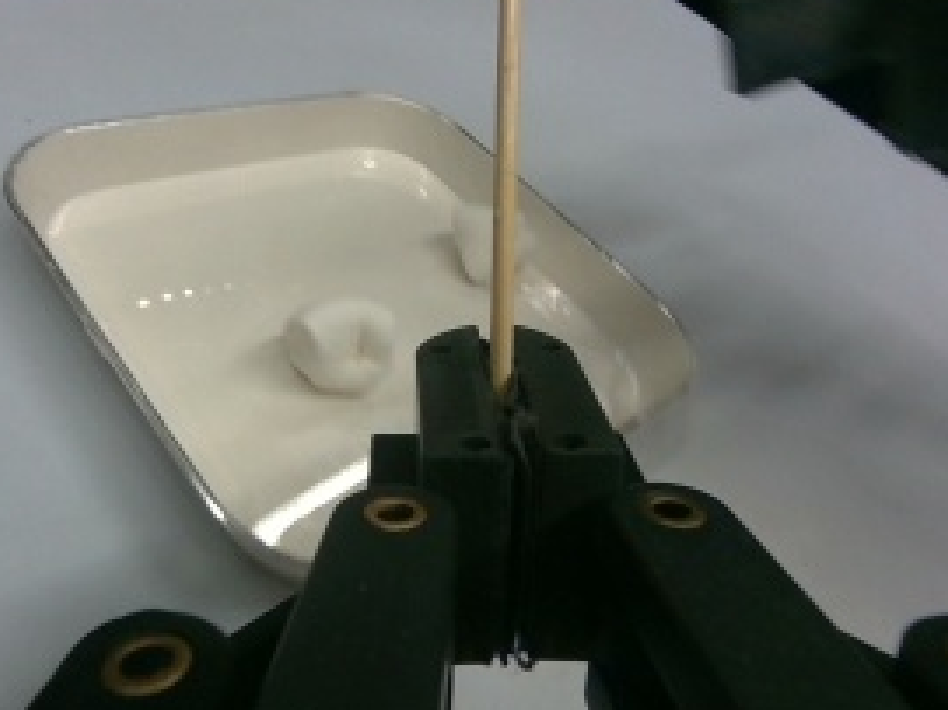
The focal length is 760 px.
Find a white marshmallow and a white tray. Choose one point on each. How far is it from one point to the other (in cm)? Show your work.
White marshmallow: at (341, 330), depth ≈ 19.3 cm
White tray: at (218, 218), depth ≈ 22.5 cm
Gap across the image ≈ 5.3 cm
Depth gap = 22.5 − 19.3 = 3.2 cm
Straight-line distance = √(gap across the image² + depth gap²) = √(5.3² + 3.2²) = 6.2 cm
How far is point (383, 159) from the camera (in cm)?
27.1
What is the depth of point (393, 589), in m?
0.061
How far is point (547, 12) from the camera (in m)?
0.427
